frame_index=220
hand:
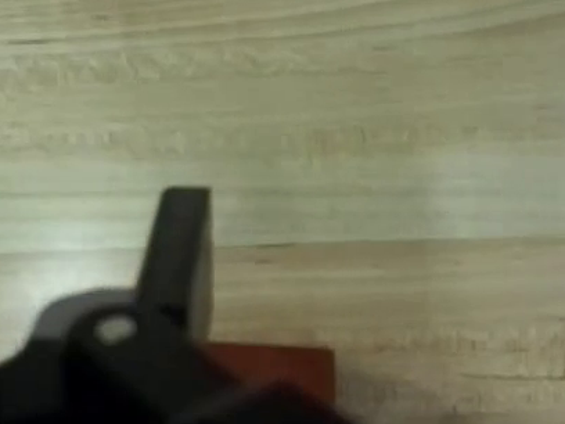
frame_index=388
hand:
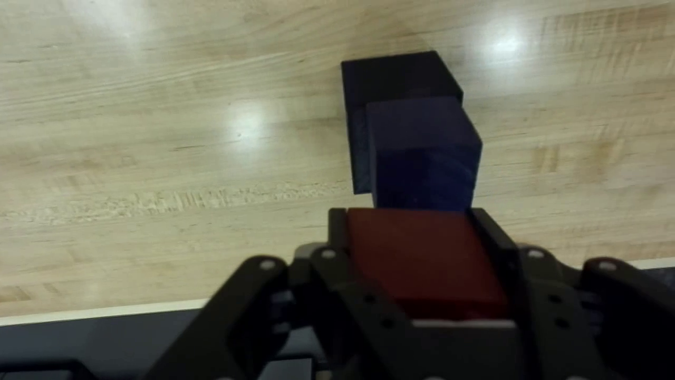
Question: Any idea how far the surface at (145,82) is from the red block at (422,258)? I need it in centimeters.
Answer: 24.2

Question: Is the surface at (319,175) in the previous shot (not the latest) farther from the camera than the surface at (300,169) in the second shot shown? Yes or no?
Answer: no

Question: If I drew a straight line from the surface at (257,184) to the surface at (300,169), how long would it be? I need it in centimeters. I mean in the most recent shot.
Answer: 4.2

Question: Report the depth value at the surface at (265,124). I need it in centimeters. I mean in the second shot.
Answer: 30.0

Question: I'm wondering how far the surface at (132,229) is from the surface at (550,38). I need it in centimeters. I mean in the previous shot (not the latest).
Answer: 11.4

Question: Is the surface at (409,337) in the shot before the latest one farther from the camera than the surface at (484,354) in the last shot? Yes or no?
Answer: yes

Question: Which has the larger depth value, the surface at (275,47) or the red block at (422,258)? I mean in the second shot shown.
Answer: surface at (275,47)

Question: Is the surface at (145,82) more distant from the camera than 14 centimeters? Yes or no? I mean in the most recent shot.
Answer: yes

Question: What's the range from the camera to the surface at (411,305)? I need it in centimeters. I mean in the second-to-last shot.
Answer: 26.7

